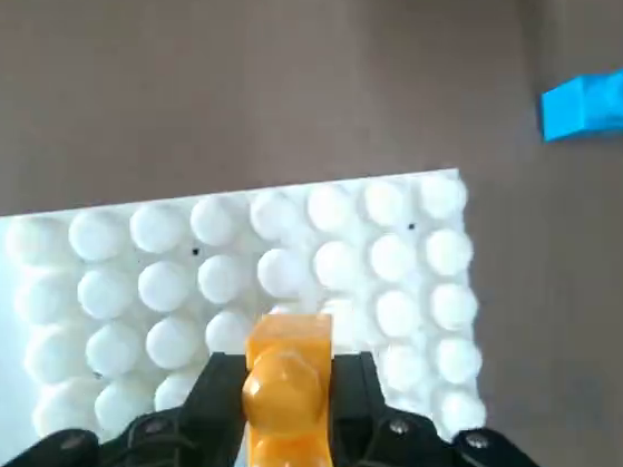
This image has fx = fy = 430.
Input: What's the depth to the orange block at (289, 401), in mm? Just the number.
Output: 117
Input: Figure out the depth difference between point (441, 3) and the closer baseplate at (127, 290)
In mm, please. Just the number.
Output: 41
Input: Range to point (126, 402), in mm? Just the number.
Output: 232
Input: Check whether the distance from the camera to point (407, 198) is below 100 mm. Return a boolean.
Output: false
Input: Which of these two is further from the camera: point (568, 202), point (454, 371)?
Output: point (568, 202)
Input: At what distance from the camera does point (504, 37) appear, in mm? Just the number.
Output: 276
